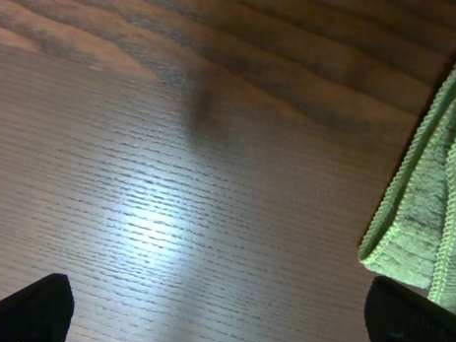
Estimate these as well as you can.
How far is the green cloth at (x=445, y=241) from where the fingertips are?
4.8 inches

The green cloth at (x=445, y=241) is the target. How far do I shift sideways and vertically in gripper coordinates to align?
right by 4.3 inches and down by 0.8 inches

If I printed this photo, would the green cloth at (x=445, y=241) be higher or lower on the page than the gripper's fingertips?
higher

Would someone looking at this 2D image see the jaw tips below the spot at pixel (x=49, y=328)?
no

